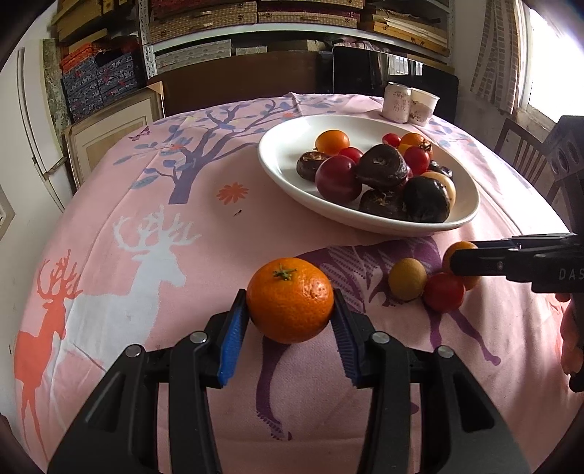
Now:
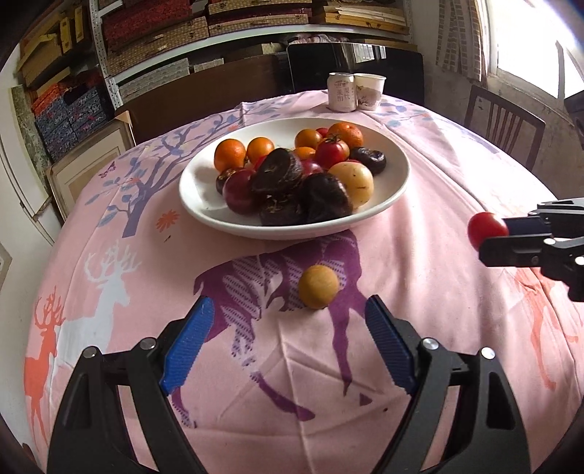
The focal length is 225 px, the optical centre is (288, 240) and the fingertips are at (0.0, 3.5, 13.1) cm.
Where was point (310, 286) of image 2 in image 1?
[414, 285]
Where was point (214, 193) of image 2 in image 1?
[295, 174]
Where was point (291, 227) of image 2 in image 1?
[403, 223]
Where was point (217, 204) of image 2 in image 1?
[302, 185]
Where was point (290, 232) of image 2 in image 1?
[399, 227]
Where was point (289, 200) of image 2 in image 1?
[393, 197]
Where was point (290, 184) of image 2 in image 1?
[398, 182]
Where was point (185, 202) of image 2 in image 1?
[277, 175]
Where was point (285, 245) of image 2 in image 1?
[379, 241]
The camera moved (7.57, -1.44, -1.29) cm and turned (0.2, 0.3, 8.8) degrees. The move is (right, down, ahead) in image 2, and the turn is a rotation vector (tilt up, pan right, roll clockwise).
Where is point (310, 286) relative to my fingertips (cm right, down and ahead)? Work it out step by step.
Same point in image 1: (414, 285)
Lens distortion: too large to triangulate
Depth ≈ 14.1 cm
Right of the camera = (x - centre x) * depth / focal length = (310 - 288) * 14.1 / 225 = 1.4 cm
Down from the camera = (y - centre y) * depth / focal length = (286 - 240) * 14.1 / 225 = 2.9 cm
Offset = (right, down, depth) - fingertips = (1.4, 2.9, 14.1) - (0.0, 3.5, 13.1) = (1.4, -0.6, 1.0) cm
Would the fingertips close on that exact spot? maybe
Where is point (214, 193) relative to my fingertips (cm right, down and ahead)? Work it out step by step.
Same point in image 1: (295, 174)
Lens distortion: small
Corrected for the turn = (295, 174) rotated by (-0.2, -0.3, -8.8) degrees = (284, 175)
Parallax in x = 284 - 214 = 70 px
Pixels from centre = 284 - 288 = -4 px
Depth = (focal length * move right - pixels from centre * move ahead) / parallax = (225 * 7.57 - (-4) * (-1.29)) / 70 = (1703.25 - 5.16) / 70 = 1698.09 / 70 = 24.3 cm
Right of the camera ≈ -8.5 cm
Down from the camera ≈ -5.3 cm
Offset = (right, down, depth) - fingertips = (-8.5, -5.3, 24.3) - (0.0, 3.5, 13.1) = (-8.5, -8.8, 11.2) cm
Would the fingertips close on that exact spot? no
